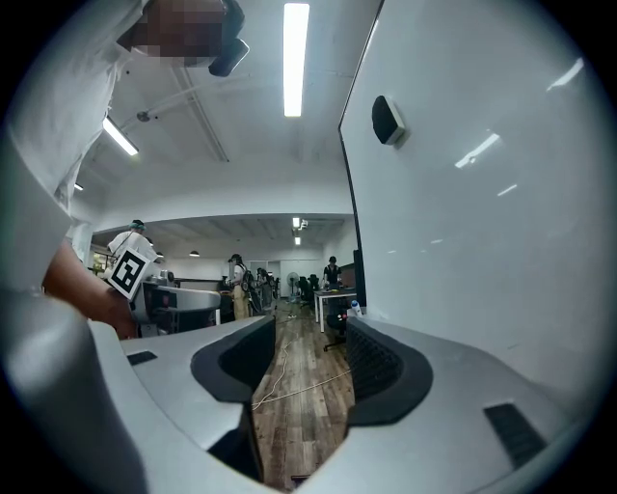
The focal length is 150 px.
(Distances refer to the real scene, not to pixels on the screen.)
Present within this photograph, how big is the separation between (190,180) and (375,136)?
12.085 feet

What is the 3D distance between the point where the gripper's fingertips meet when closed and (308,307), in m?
5.335

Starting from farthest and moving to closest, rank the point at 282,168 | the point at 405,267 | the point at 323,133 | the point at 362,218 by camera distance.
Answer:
1. the point at 282,168
2. the point at 323,133
3. the point at 362,218
4. the point at 405,267

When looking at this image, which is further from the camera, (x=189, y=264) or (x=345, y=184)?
(x=189, y=264)

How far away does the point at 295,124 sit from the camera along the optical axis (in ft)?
6.561

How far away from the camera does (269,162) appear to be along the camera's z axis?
2.626m

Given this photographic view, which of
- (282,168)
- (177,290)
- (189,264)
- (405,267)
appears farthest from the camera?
(189,264)

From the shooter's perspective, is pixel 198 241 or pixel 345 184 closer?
pixel 345 184

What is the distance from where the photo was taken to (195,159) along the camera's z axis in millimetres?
2501

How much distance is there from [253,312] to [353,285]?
2.570 metres

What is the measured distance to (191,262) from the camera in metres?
5.152

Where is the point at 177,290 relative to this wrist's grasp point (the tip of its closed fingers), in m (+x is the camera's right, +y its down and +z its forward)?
(-0.168, 0.006, 0.043)

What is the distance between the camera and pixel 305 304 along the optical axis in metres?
5.065

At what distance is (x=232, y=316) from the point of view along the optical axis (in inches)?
105.35

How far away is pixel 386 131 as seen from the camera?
0.230 metres

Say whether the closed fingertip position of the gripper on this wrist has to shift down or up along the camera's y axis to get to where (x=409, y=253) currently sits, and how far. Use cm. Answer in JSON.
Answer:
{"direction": "up", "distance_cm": 4.1}

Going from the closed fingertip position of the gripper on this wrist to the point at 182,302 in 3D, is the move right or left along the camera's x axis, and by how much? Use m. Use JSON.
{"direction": "left", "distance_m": 0.162}

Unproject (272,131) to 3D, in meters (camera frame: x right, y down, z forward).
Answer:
(-0.649, -2.001, 2.112)

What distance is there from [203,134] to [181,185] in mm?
1258

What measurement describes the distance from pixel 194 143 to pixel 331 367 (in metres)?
4.397

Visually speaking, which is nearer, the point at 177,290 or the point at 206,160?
the point at 177,290

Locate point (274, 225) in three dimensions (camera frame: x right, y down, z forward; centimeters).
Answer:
(-124.2, -74.9, 500.4)

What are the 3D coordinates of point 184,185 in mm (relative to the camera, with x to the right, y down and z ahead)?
(-2706, -1319, 2447)

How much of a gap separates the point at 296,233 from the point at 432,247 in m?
4.950

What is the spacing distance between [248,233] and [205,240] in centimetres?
200.6

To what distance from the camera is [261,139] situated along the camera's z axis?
2.255m

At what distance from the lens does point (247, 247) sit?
5156mm
